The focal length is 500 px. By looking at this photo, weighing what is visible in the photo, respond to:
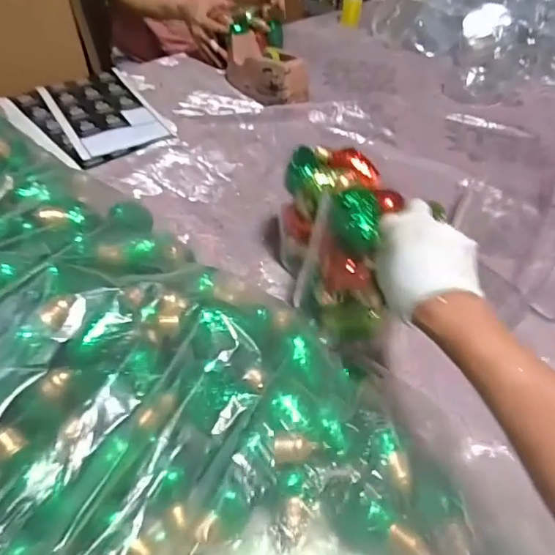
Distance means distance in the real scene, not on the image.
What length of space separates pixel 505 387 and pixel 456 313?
6.6cm

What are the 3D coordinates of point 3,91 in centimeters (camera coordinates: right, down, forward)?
(-73.2, -49.5, 133.5)

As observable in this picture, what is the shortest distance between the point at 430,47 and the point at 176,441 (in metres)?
1.264

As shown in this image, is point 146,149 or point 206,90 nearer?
point 146,149

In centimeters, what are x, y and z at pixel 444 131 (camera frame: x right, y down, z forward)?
(32.5, -28.3, 97.1)

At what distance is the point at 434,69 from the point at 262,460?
3.513 feet

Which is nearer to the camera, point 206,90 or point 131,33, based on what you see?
point 206,90

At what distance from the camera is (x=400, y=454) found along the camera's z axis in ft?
1.489

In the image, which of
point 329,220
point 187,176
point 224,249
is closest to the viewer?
point 329,220

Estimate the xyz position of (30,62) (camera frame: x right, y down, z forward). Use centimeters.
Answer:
(-65.8, -57.2, 133.2)

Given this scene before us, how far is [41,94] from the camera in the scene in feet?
3.385

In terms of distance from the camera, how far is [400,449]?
0.456 metres

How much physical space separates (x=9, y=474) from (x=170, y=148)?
66.6 centimetres

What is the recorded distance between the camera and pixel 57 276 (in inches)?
17.99

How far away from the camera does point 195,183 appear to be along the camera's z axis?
848mm

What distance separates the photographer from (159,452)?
0.389 metres

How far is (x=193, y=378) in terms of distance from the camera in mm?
425

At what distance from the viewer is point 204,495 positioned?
0.379 metres

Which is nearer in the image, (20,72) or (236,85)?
(236,85)

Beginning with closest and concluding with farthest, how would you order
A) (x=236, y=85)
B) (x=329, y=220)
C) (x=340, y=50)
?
1. (x=329, y=220)
2. (x=236, y=85)
3. (x=340, y=50)

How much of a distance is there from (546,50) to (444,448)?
1.038 metres

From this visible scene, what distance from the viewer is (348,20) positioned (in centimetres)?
139.0

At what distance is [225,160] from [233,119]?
0.126 meters
